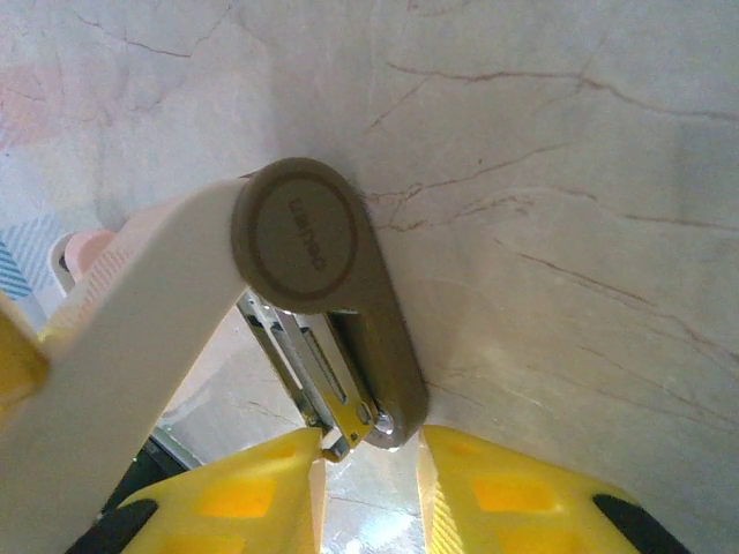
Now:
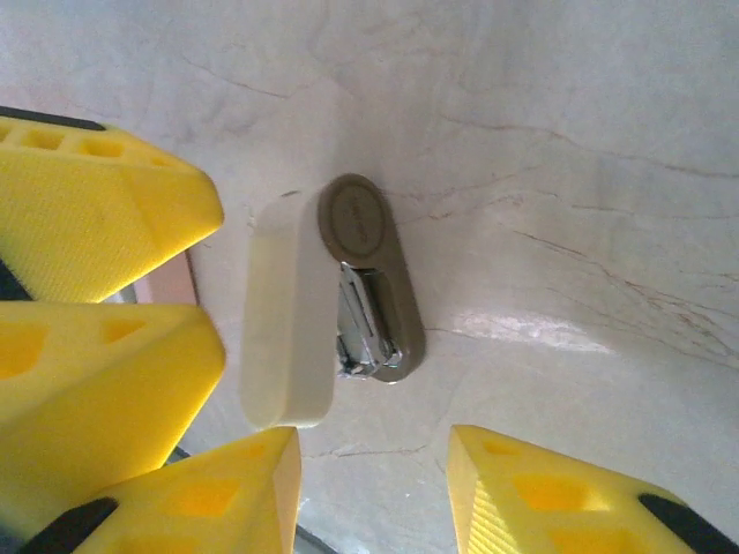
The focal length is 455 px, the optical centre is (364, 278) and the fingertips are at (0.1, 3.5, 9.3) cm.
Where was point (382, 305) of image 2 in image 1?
[360, 355]
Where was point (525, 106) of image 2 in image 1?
[528, 34]
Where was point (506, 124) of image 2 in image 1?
[494, 69]
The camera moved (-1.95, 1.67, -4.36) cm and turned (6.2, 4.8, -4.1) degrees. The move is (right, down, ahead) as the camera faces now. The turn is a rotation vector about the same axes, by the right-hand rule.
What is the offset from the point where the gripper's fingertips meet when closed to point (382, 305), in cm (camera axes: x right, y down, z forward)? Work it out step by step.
In image 1: (360, 355)
Lens distortion: small
With the camera's turn undone = (360, 355) rotated by (-6.2, -4.8, 4.1) degrees = (314, 405)
Parallax in y = 405 − 305 = 100 px
Pixels from centre = 405 − 278 = 127 px
Depth = (focal length × move down − pixels from centre × move ahead) ÷ parallax = (455 × 1.67 − 127 × (-4.36)) ÷ 100 = (759.85 − (-553.72)) ÷ 100 = 1313.57 ÷ 100 = 13.1 cm
Right of the camera = (x − centre x) × depth ÷ focal length = (382 − 364) × 13.1 ÷ 455 = 0.5 cm
Down from the camera = (y − centre y) × depth ÷ focal length = (305 − 278) × 13.1 ÷ 455 = 0.8 cm
From the fingertips = (right, down, depth) − fingertips = (0.5, 0.8, 13.1) − (0.1, 3.5, 9.3) = (0.4, -2.7, 3.8) cm
Would closing now pinch that exact spot? no
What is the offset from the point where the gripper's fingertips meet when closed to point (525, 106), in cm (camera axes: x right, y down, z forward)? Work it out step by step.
In image 1: (528, 34)
Lens distortion: small
With the camera's turn undone = (528, 34) rotated by (-6.2, -4.8, 4.1) degrees = (493, 109)
Parallax in x = 493 − 525 = -32 px
Pixels from centre = 493 − 364 = 129 px
Depth = (focal length × move right − pixels from centre × move ahead) ÷ parallax = (455 × (-1.95) − 129 × (-4.36)) ÷ (-32) = (-887.25 − (-562.44)) ÷ (-32) = -324.81 ÷ (-32) = 10.2 cm
Right of the camera = (x − centre x) × depth ÷ focal length = (525 − 364) × 10.2 ÷ 455 = 3.6 cm
Down from the camera = (y − centre y) × depth ÷ focal length = (106 − 278) × 10.2 ÷ 455 = -3.9 cm
From the fingertips = (right, down, depth) − fingertips = (3.6, -3.9, 10.2) − (0.1, 3.5, 9.3) = (3.5, -7.4, 0.9) cm
Would closing now pinch that exact spot? no
